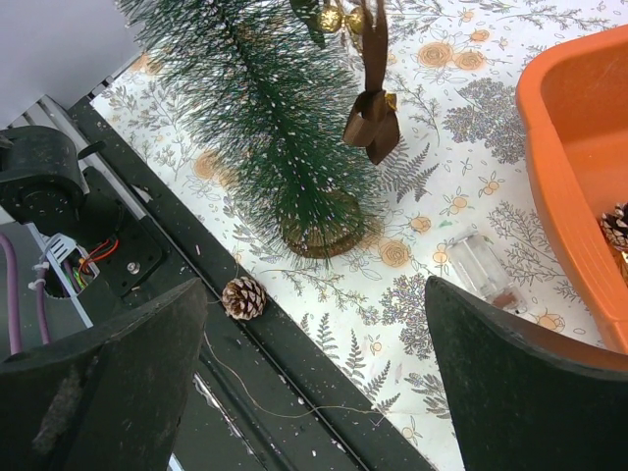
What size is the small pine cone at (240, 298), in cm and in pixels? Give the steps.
Physical size: about 4.3 cm
Endpoints: (222, 298), (265, 298)
Size in the image = 265 - 222 = 43 px
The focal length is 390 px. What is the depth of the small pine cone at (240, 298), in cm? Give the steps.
Depth = focal length * physical size / size in the image = 390 * 4.3 / 43 = 39.0 cm
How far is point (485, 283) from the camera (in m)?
0.329
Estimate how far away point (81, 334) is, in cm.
9.3
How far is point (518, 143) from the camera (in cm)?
38.7
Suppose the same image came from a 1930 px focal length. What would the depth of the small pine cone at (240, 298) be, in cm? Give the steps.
Depth = focal length * physical size / size in the image = 1930 * 4.3 / 43 = 193.0 cm
